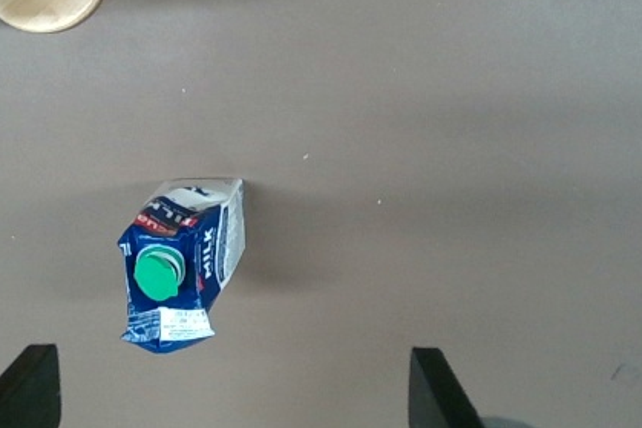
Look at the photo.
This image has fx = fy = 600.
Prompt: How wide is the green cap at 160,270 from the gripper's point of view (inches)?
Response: Roughly 1.3 in.

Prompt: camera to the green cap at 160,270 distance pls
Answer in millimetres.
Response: Roughly 386 mm.

